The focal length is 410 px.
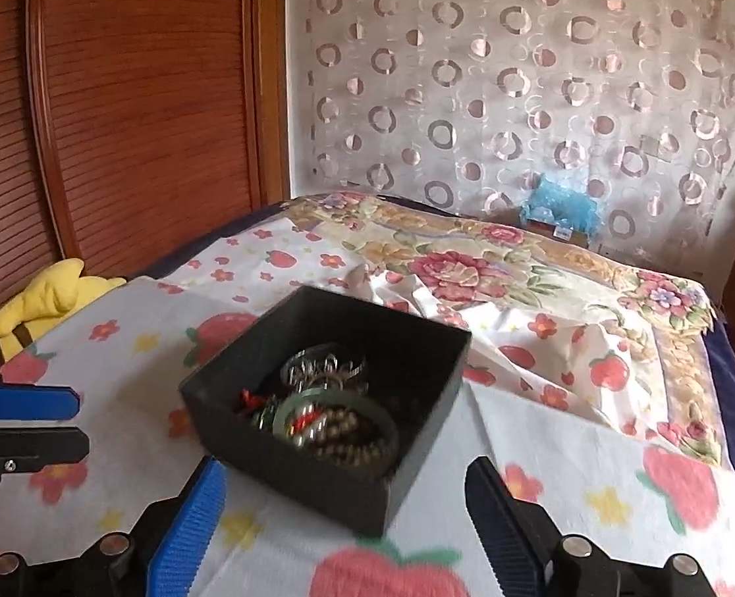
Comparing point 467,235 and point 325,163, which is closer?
point 467,235

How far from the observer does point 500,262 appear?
3.715 ft

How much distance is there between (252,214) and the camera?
1.262 m

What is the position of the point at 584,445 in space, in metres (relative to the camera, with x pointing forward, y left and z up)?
(0.237, -0.151, -0.095)

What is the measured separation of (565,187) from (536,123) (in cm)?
33.7

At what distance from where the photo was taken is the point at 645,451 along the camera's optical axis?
229 millimetres

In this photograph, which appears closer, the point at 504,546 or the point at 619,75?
the point at 504,546

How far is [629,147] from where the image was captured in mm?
1505

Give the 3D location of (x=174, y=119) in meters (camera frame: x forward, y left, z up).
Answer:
(0.936, 0.507, 0.506)

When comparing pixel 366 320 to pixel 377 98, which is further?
pixel 377 98

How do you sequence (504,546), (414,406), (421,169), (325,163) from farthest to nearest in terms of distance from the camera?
1. (325,163)
2. (421,169)
3. (414,406)
4. (504,546)

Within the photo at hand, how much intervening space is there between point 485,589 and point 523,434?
0.114 meters

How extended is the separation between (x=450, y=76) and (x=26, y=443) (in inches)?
80.77

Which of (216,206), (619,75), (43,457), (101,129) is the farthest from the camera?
(619,75)

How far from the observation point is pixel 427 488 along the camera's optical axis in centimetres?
21.2

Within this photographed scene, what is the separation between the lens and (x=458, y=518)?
7.64 inches

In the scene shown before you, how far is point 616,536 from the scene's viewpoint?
175 mm

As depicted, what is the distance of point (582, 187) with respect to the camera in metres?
1.723

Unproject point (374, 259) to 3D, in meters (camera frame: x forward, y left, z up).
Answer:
(1.114, -0.019, 0.109)

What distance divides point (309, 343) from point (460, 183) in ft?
6.095

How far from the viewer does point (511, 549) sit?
2.92 inches

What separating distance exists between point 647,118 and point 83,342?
2.088 m

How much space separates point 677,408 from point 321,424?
0.794 metres
